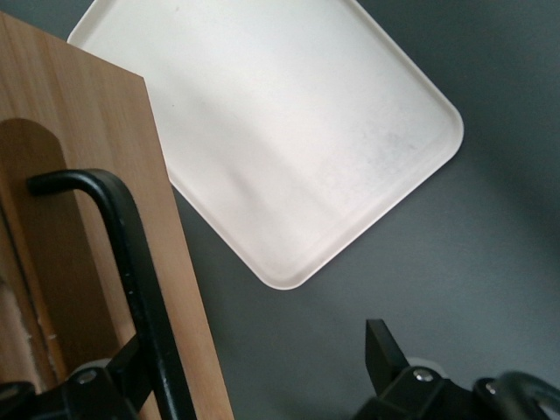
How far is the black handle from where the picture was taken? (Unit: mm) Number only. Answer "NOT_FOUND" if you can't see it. 114
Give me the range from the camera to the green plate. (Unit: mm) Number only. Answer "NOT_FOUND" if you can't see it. NOT_FOUND
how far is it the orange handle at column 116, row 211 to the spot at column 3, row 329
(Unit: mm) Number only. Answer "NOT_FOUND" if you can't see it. NOT_FOUND
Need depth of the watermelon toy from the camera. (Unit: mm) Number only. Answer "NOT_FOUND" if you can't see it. NOT_FOUND
